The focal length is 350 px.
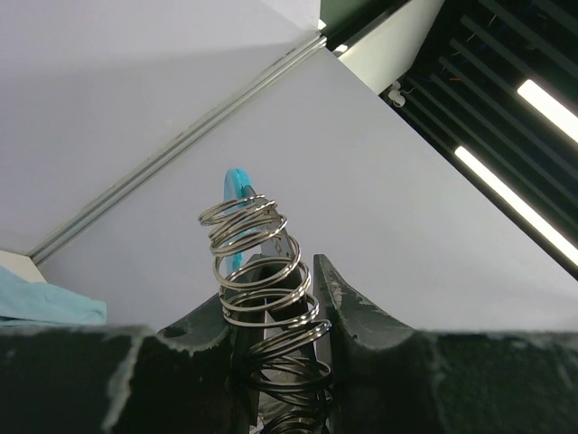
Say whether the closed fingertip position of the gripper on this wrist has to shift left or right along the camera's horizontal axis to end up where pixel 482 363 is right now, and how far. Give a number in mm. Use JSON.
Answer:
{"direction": "right", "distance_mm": 19}

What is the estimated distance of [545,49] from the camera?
1.659 metres

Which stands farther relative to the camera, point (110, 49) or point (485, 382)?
point (110, 49)

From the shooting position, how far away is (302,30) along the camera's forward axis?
3.139 feet

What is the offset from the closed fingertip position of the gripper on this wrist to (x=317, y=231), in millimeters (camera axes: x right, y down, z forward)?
(59, 19, 722)

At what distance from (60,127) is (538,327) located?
3.606 feet

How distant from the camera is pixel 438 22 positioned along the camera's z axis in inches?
79.67

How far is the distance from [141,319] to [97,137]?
409 millimetres

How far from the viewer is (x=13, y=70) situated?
507mm

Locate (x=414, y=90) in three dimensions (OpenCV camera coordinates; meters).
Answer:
(0.851, -0.893, 2.496)

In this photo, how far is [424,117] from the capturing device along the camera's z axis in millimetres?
2566

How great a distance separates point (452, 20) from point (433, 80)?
0.414 m

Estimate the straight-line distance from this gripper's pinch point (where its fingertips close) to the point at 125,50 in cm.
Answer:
63.2

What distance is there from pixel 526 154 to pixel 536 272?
1.580 m

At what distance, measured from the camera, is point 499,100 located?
208.6 cm

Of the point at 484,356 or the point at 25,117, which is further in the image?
the point at 25,117

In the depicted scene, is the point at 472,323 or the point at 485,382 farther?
the point at 472,323

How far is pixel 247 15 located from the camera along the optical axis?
0.765 m

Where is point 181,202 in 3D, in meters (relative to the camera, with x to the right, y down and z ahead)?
(-0.285, -0.036, 0.883)

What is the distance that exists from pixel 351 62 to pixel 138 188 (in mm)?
1128

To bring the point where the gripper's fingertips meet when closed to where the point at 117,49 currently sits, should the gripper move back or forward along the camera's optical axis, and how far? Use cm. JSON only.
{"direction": "forward", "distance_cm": 45.4}

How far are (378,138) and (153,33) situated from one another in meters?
0.591

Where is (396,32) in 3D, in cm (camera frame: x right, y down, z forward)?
(48.9, -88.6, 168.3)

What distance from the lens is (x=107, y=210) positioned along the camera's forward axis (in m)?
0.871

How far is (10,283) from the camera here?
0.556 metres

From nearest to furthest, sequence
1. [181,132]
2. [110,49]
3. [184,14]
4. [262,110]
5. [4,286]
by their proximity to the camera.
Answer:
[4,286] → [110,49] → [184,14] → [181,132] → [262,110]

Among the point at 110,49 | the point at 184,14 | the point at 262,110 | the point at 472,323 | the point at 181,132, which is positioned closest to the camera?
the point at 110,49
